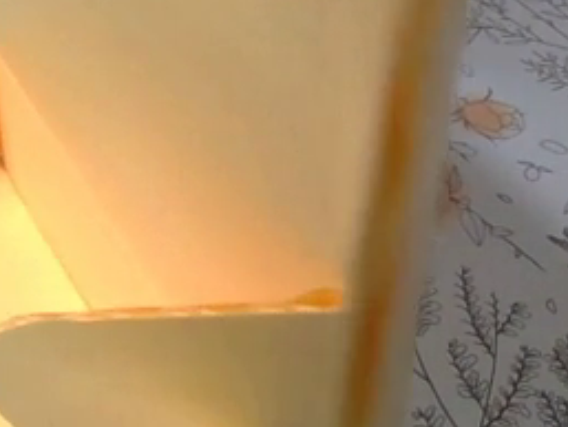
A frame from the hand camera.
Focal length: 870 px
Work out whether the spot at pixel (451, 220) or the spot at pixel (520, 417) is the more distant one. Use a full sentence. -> Depth comparison of the spot at pixel (451, 220) and the spot at pixel (520, 417): the farther is the spot at pixel (451, 220).
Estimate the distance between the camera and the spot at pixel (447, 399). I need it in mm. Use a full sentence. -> The spot at pixel (447, 399) is at a depth of 202 millimetres.
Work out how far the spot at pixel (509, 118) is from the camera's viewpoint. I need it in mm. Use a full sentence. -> The depth of the spot at pixel (509, 118) is 259 millimetres.
